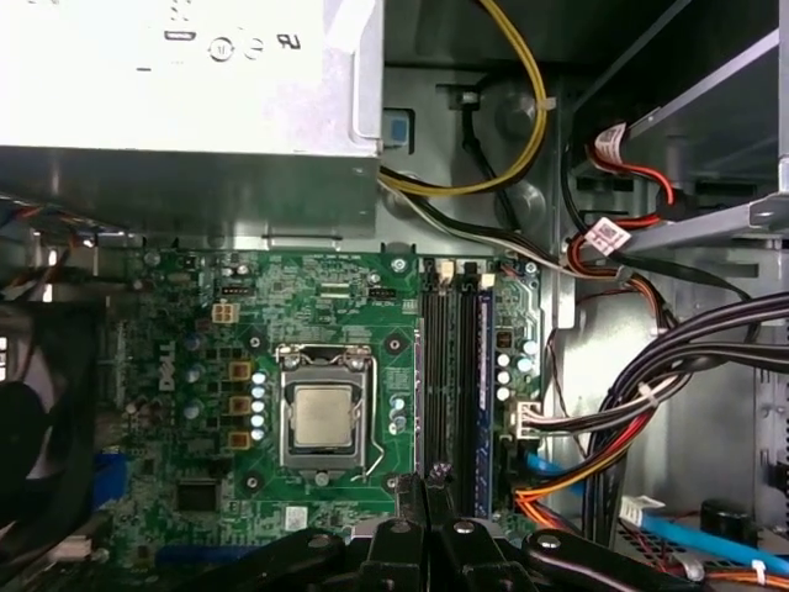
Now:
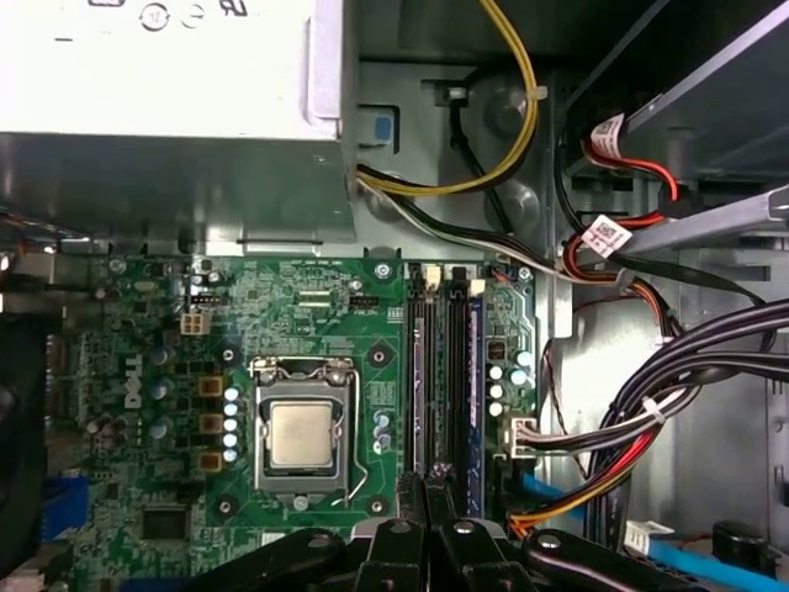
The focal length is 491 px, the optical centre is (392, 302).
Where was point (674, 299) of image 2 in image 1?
[670, 293]
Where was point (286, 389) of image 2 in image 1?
[309, 373]
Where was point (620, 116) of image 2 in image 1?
[622, 125]
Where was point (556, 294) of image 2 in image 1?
[560, 287]
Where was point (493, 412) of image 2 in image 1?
[501, 397]
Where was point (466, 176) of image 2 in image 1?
[478, 178]
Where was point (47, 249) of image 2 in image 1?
[86, 243]
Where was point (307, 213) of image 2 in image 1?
[335, 213]
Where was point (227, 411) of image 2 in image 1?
[254, 393]
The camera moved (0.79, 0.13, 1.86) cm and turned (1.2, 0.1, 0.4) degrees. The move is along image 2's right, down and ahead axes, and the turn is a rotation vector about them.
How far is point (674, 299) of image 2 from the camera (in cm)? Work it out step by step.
In image 1: (670, 293)
Lens distortion: small
Without the rotation = (670, 293) rotated by (-1.2, -0.1, -0.4) degrees = (669, 301)
Parallax in x = 669 - 674 = -5 px, too small to triangulate
Depth by eye: about 22.2 cm
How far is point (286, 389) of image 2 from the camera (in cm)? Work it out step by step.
In image 1: (309, 373)
Lens distortion: small
Without the rotation = (309, 373) rotated by (-1.2, -0.1, -0.4) degrees = (308, 384)
Parallax in x = 308 - 286 = 22 px
Pixels from centre = 308 - 392 = -84 px
Depth = (focal length * move right - pixels from centre * move ahead) / parallax = (491 * 0.79 - (-84) * 1.86) / 22 = (387.89 - (-156.24)) / 22 = 544.13 / 22 = 24.7 cm
